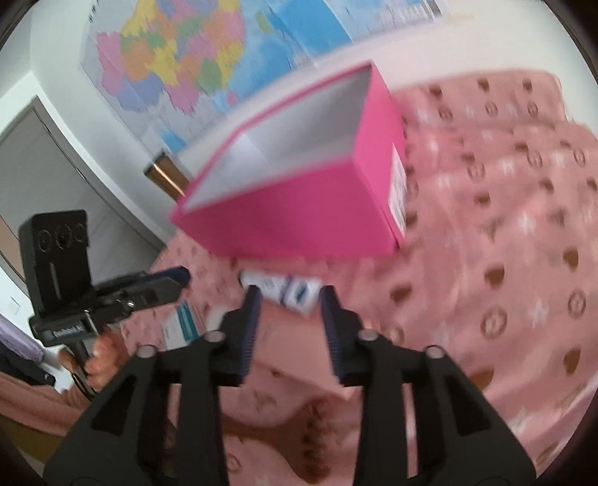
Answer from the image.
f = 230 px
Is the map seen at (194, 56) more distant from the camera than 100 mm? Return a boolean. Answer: True
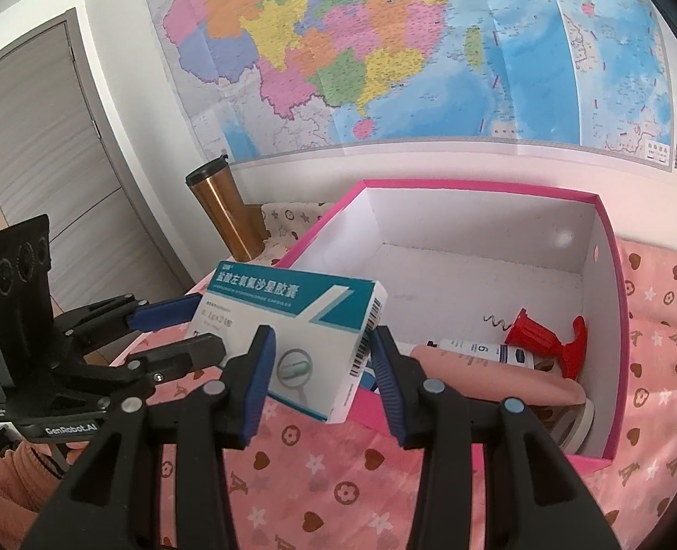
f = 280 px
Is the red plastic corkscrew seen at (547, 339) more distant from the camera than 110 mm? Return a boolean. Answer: True
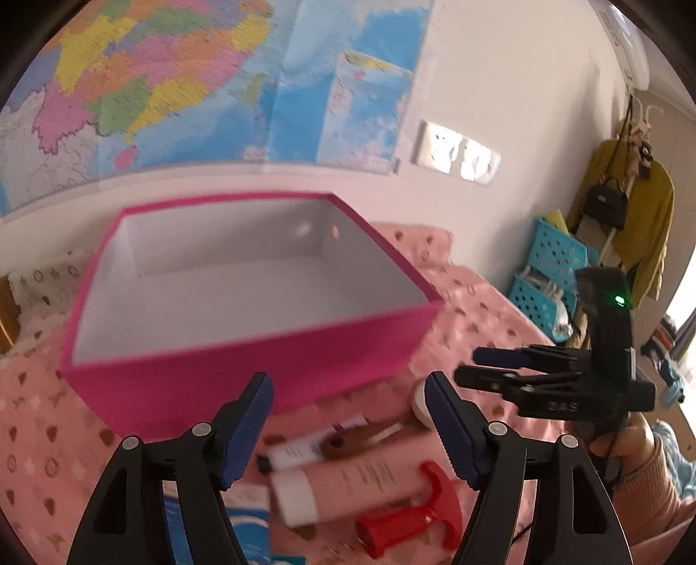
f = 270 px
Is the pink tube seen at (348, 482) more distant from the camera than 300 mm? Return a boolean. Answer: False
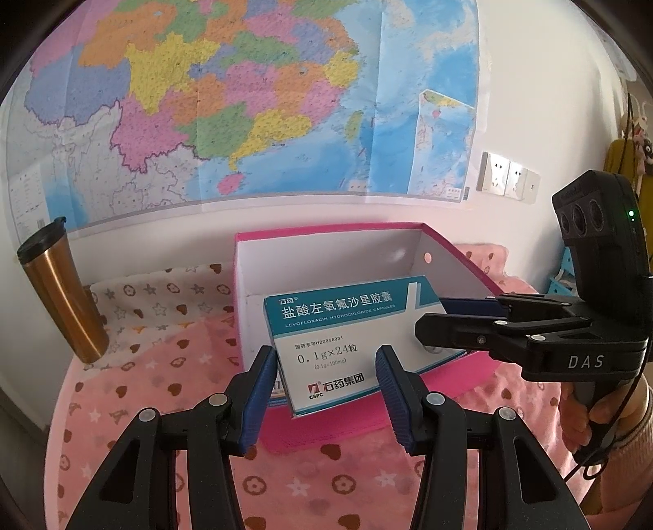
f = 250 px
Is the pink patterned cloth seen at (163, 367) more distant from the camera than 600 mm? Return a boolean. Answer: False
